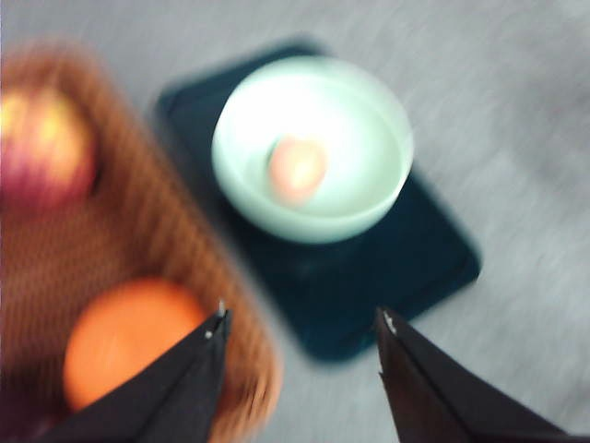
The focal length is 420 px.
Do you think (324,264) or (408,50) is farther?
(408,50)

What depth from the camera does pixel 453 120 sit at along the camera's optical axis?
1.291 ft

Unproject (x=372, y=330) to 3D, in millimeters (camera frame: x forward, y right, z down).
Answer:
(306, 48, 80)

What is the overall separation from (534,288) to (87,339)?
1.058 ft

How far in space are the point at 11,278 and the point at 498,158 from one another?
396mm

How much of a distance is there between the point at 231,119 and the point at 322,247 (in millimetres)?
117

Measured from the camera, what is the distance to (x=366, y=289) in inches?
12.55

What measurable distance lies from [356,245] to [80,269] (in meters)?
0.199

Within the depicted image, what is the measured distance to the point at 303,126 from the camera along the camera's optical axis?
348mm

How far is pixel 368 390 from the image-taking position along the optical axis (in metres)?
0.293

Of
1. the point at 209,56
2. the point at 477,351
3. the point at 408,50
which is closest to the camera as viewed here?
the point at 477,351

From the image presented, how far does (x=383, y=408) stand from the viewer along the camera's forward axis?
11.44 inches

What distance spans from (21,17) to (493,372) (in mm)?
490

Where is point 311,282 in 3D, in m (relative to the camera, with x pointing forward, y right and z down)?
(0.314, 0.003, 0.047)

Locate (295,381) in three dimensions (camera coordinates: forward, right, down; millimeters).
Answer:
(289, -8, 110)

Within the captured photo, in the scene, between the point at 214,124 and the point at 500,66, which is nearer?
the point at 214,124

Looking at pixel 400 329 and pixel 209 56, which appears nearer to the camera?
pixel 400 329

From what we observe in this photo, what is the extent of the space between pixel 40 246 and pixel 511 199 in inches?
14.68

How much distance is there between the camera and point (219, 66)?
1.227 ft

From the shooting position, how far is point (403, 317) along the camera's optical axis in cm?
31.2

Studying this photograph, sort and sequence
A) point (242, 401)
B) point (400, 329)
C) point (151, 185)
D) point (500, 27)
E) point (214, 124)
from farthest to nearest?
point (500, 27) > point (214, 124) > point (151, 185) > point (242, 401) > point (400, 329)

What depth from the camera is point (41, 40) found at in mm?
361

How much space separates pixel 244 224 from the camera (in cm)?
32.4
